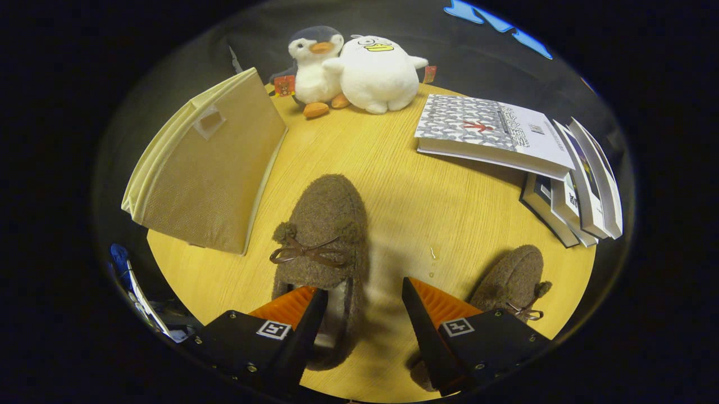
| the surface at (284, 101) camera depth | 0.366 meters |
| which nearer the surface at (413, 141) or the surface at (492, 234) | The surface at (492, 234) |
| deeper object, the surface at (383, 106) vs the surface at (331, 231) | The surface at (383, 106) |
